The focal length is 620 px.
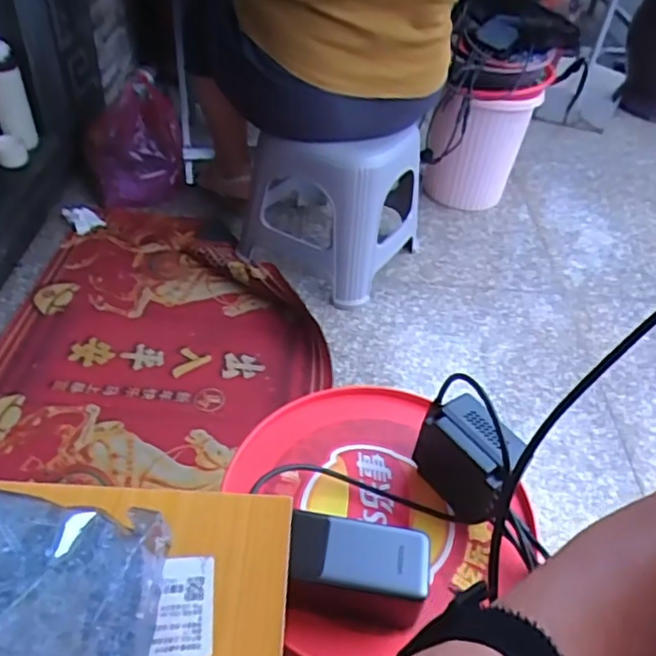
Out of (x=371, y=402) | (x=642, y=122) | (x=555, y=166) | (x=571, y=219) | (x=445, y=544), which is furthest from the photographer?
(x=642, y=122)

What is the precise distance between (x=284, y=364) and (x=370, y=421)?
0.526m

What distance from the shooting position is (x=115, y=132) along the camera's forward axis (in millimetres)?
1291

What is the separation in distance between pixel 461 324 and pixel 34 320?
2.625ft

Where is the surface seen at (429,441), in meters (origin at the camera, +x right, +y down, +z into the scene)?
(0.084, 0.094, 0.515)

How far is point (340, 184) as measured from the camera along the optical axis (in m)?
1.089

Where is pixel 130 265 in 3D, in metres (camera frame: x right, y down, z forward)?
(-0.410, -0.129, 1.287)

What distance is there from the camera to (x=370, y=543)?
44.5 cm

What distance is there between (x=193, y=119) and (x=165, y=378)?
74.6 centimetres

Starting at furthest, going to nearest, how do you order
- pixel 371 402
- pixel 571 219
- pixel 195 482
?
pixel 571 219
pixel 195 482
pixel 371 402

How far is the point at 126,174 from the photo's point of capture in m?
1.354

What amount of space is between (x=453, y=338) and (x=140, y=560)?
96.7 centimetres

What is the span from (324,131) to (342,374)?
41.5cm

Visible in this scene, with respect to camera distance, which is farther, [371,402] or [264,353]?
[264,353]

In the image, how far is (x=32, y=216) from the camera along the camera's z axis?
132.4 centimetres

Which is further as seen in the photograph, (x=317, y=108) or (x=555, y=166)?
(x=555, y=166)

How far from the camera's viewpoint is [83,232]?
134.1cm

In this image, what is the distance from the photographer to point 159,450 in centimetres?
94.6

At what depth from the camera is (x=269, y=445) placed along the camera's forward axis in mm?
560

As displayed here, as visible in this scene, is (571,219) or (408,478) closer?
(408,478)

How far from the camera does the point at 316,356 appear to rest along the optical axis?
1.060m

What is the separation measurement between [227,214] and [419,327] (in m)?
0.492

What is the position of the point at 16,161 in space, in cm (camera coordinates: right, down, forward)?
(-66.7, -35.6, 133.0)
